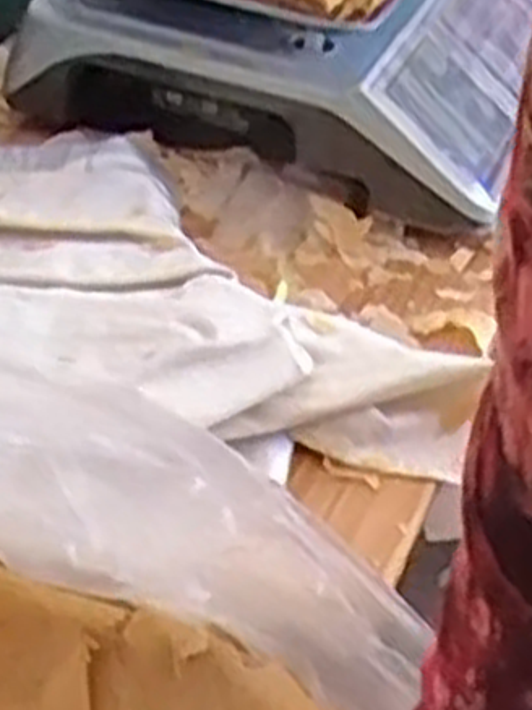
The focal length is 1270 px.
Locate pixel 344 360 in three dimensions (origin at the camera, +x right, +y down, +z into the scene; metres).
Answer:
(0.042, 0.004, 0.688)

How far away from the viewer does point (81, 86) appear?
2.850 ft

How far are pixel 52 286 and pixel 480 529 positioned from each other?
15.85 inches

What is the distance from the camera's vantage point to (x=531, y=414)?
299mm

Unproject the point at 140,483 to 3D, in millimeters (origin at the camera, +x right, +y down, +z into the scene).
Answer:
(-50, 52, 506)

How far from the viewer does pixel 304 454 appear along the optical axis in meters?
0.653

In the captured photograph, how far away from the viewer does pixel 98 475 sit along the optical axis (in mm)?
501

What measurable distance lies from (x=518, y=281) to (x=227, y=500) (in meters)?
0.220

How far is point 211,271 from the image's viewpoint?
0.710 m

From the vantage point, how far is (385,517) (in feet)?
2.080

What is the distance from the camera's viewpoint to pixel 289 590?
19.23 inches

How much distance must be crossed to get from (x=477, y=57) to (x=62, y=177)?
31.6cm

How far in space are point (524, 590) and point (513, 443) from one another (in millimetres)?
37

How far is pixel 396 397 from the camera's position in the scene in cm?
67.2

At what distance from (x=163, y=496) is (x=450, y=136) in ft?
1.449

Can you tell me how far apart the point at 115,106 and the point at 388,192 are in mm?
192

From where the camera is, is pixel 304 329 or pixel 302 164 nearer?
pixel 304 329

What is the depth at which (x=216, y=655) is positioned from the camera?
500 mm

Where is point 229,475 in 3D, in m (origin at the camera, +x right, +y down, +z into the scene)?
(-0.014, 0.048, 0.499)
